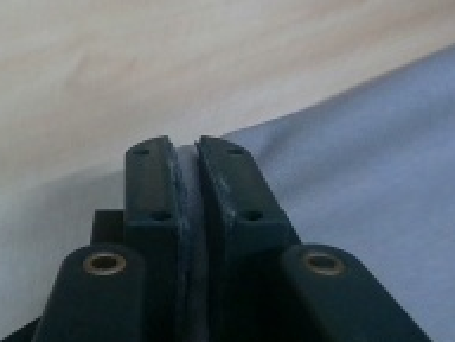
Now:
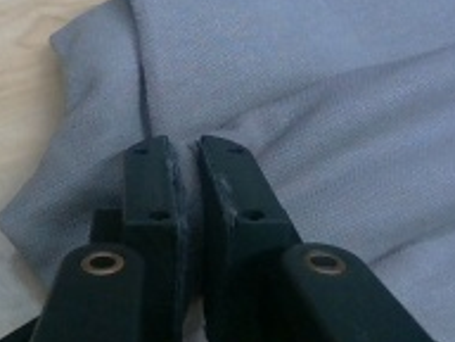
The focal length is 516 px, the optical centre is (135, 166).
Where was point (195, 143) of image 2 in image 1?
moved
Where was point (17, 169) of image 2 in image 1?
[79, 218]
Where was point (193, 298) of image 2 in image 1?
on the gripper
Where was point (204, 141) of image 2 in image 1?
on the gripper
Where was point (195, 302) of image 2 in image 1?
on the gripper
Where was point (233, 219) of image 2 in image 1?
on the gripper
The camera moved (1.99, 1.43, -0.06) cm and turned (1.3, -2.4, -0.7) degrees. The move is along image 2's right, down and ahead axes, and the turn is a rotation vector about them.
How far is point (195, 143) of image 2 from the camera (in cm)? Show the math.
Same point in image 1: it moved, so can't triangulate
Depth ≈ 10.5 cm
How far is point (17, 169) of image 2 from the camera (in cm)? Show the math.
Same point in image 1: (79, 218)
Lens distortion: small
With the camera's turn undone = (79, 218) rotated by (-1.3, 2.4, 0.7) degrees = (100, 229)
Parallax in x = 100 − 17 = 83 px
Pixels from centre = 100 − 135 = -35 px
Depth = (focal length × move right − pixels from centre × move ahead) ÷ parallax = (516 × 1.99 − (-35) × (-0.06)) ÷ 83 = (1026.84 − 2.1) ÷ 83 = 1024.74 ÷ 83 = 12.3 cm
